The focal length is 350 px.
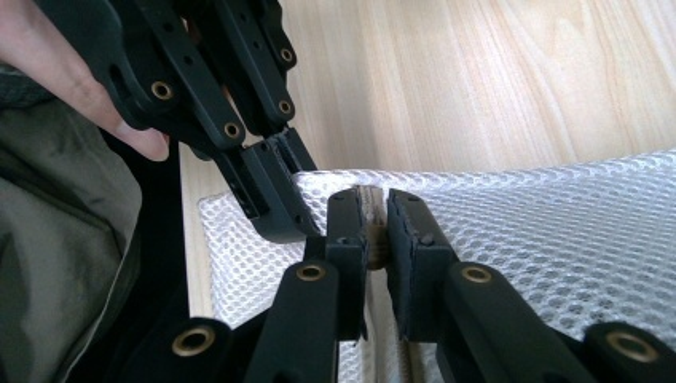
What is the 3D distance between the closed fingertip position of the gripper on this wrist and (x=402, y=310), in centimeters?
3.9

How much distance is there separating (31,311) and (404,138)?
0.302 metres

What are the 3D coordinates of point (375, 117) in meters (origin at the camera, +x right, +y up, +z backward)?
(0.023, 0.045, -0.211)

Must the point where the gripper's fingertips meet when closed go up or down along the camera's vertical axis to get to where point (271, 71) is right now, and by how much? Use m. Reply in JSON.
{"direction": "up", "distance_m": 0.051}

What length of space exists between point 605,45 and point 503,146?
0.281 feet

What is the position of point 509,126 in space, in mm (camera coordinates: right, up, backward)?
(98, 37, -198)

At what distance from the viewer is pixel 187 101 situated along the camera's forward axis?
102 mm

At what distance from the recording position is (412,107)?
8.23 inches

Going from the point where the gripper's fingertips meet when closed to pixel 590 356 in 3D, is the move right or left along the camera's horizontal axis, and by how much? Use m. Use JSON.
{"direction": "right", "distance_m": 0.030}

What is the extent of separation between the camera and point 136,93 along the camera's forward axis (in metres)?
0.091

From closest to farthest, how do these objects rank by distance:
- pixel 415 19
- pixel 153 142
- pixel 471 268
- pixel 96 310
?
pixel 471 268
pixel 153 142
pixel 415 19
pixel 96 310

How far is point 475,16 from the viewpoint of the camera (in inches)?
8.52

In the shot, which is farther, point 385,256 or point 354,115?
point 354,115

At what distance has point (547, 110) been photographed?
0.196 meters

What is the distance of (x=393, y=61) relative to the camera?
218mm

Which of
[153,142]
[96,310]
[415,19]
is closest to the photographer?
[153,142]

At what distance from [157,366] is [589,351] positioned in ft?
0.212

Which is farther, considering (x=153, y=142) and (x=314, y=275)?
(x=153, y=142)

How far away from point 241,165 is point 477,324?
0.289ft

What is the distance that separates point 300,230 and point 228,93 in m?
0.062

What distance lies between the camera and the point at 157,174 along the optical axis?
1.034ft

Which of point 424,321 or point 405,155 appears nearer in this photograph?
point 424,321

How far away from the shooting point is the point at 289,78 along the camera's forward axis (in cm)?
22.6

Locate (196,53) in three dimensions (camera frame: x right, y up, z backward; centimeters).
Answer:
(-4.2, 4.1, -10.2)

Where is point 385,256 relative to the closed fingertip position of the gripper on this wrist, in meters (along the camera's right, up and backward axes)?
(0.004, -0.011, 0.016)

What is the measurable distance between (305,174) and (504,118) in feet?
0.452

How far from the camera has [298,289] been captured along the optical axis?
0.065m
